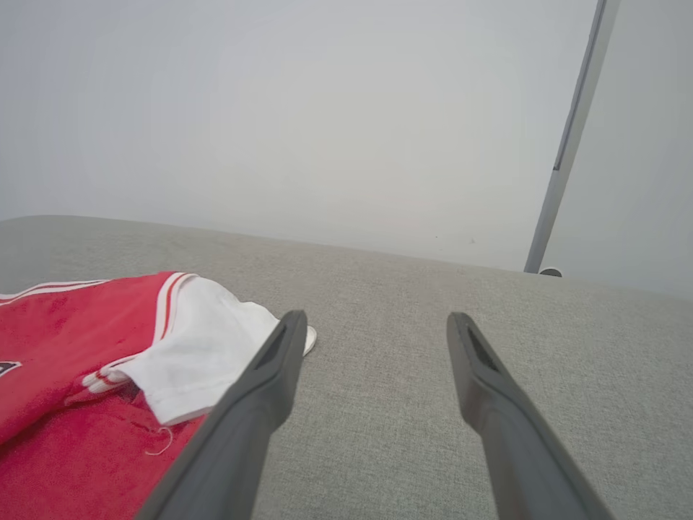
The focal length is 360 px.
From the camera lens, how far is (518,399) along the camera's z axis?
70 mm

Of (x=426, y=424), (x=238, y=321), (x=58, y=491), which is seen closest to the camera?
(x=58, y=491)

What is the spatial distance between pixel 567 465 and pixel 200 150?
30.43 inches

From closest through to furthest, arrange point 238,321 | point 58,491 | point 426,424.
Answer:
1. point 58,491
2. point 426,424
3. point 238,321

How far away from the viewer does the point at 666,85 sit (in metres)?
0.505

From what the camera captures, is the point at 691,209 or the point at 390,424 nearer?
the point at 390,424

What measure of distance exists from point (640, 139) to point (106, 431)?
0.754 metres

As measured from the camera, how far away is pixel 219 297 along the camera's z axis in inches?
11.01

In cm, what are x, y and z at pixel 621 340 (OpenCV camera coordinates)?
(24.8, 7.2, 29.5)

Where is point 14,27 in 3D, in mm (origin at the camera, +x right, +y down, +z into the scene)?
(-626, -438, 703)

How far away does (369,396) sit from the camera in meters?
0.237

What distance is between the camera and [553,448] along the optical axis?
0.193ft

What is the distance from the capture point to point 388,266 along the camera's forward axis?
420 mm

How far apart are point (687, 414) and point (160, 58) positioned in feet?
2.793

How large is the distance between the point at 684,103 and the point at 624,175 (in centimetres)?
12.6

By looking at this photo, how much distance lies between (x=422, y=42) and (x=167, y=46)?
432 millimetres

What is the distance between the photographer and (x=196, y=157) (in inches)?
28.58

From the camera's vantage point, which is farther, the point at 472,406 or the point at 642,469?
the point at 642,469

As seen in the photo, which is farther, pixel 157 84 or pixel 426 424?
pixel 157 84

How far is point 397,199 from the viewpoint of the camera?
652 mm

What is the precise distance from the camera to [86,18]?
0.659 m

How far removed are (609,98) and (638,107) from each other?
4.7 cm

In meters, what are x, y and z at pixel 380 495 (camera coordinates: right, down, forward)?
(0.018, 0.127, 0.181)
